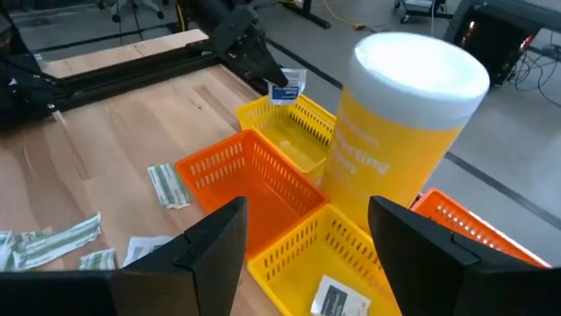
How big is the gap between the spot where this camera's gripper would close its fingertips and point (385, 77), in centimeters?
13.1

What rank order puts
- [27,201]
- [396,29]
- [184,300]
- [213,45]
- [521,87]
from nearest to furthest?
[184,300]
[213,45]
[27,201]
[521,87]
[396,29]

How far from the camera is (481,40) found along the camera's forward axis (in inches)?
91.02

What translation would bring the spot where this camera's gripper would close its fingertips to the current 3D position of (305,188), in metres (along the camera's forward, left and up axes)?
(0.223, -0.013, -0.016)

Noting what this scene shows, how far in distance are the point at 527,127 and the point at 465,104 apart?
7.988 feet

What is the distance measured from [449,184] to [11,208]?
1.760 metres

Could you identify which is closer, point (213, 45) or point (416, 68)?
point (416, 68)

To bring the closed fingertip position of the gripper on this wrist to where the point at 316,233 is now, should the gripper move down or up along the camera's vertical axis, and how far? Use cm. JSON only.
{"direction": "down", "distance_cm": 6.7}

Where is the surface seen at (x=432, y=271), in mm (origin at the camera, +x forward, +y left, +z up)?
(68, -36, -27)

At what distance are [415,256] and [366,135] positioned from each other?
6.50 inches

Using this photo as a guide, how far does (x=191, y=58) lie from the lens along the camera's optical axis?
604 millimetres

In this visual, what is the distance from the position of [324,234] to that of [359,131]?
0.479ft

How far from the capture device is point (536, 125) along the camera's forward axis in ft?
6.732

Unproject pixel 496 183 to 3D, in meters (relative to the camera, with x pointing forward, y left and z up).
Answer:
(1.618, -1.214, -0.141)

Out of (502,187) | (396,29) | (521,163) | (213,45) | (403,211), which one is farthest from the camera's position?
(396,29)

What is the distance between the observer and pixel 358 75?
0.213m

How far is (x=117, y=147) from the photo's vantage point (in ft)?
1.383

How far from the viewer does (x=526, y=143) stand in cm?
189.0

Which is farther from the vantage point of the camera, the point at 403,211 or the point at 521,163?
the point at 521,163

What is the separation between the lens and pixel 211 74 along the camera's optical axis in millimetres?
580

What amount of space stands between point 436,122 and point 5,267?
0.427 m

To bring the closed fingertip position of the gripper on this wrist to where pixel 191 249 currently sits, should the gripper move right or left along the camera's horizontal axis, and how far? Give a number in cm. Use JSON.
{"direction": "left", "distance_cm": 3.2}

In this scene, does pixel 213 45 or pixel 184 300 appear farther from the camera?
pixel 213 45

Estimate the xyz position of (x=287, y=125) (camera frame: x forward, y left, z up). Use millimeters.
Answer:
(479, -4, 54)

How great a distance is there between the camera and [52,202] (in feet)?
1.143

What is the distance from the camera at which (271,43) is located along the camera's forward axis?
2688mm

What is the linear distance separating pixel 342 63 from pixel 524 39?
4.377 feet
